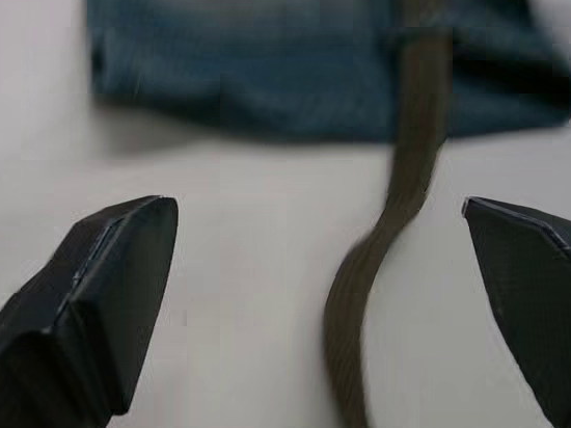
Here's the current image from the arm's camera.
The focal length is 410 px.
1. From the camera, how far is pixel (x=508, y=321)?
Approximately 8.3 centimeters.
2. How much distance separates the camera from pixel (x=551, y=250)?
It's 6.9 centimeters away.
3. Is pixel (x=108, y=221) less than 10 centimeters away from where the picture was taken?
Yes.
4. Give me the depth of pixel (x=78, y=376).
That's 6.0 centimeters.
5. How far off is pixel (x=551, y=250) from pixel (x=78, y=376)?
7.8 centimeters or so.
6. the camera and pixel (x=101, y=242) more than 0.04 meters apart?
Yes.
